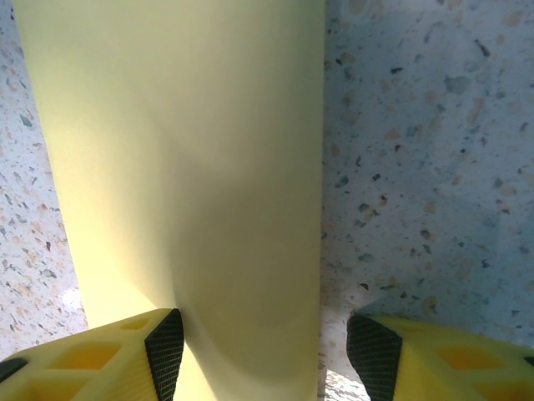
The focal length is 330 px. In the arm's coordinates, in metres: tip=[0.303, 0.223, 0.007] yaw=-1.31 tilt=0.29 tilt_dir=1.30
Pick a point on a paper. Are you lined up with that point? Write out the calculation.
Paper: pixel (183, 167)
Where the gripper would land: (273, 325)
Gap right in the picture ≈ -0.021 m
Gap up in the picture ≈ 0.046 m
Picture right, in the arm's axes = (cos(yaw), sin(yaw)) = (cos(-1.31), sin(-1.31)) = (0.258, -0.966)
Picture up, in the arm's axes = (-sin(yaw), cos(yaw)) = (0.966, 0.258)
Move = gap right · picture right + gap up · picture up = -0.021 · (0.258, -0.966) + 0.046 · (0.966, 0.258) = (0.039, 0.032) m
Target = tip + move = (0.303, 0.223) + (0.039, 0.032) = (0.342, 0.255) m
Distance to move = √(0.039² + 0.032²) = 0.050 m
Lined up (within 0.02 m)? 0.050 ≥ 0.02, so no
